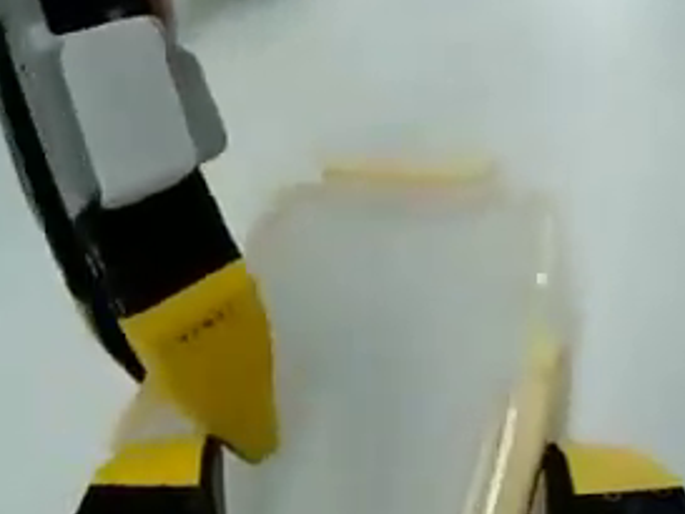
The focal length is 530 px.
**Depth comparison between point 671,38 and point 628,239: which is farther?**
Point 671,38.

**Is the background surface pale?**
Yes, it's pale.

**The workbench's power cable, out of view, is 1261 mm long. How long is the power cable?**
The power cable is 1261 mm long.

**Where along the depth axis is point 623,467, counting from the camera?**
Estimated at 3.3 inches.

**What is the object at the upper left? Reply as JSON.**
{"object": "robot arm or gripper finger"}

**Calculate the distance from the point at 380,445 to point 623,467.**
Roughly 4.6 inches in a straight line.

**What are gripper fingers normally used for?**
They are used for grasping and holding objects.

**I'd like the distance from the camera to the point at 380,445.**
That's 7.5 inches.

